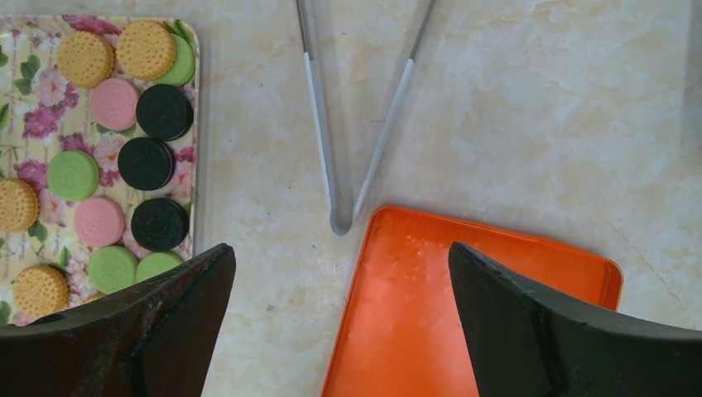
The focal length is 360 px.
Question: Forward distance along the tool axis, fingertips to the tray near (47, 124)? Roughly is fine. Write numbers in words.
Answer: one hundred seventy-nine millimetres

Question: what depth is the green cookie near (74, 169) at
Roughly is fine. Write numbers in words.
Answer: three hundred eleven millimetres

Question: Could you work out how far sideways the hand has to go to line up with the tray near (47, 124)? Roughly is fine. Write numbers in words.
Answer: left by two hundred seventy millimetres

